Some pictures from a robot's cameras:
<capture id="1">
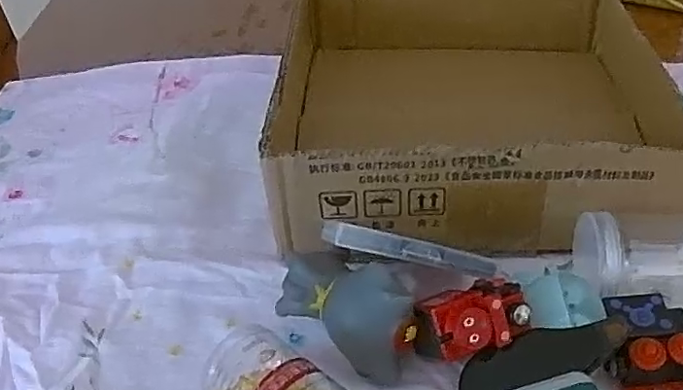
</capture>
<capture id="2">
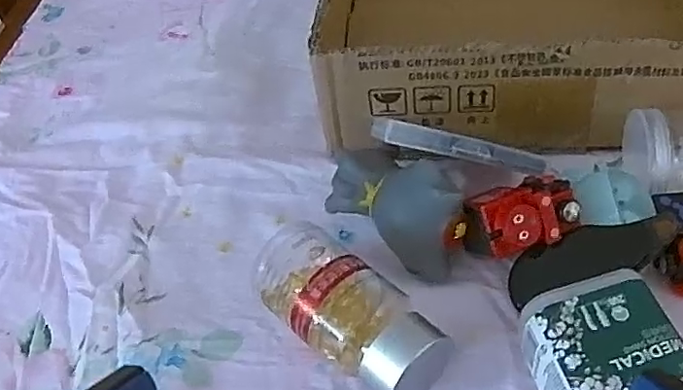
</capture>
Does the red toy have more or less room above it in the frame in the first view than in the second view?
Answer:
more
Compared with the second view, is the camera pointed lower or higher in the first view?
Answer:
higher
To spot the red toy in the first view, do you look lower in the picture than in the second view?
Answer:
yes
